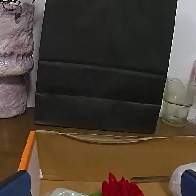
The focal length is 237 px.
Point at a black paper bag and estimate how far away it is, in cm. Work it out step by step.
Position in the image: (107, 48)
Endpoints: (40, 42), (169, 59)
Apparent span = √((169 - 40)² + (59 - 42)²) = 130 px
Physical span ≈ 25.1 cm
Distance = focal length × physical span / apparent span = 237 × 25.1 / 130 = 45.8 cm
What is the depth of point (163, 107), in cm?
56.2
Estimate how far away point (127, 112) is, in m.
0.476
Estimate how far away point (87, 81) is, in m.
0.451
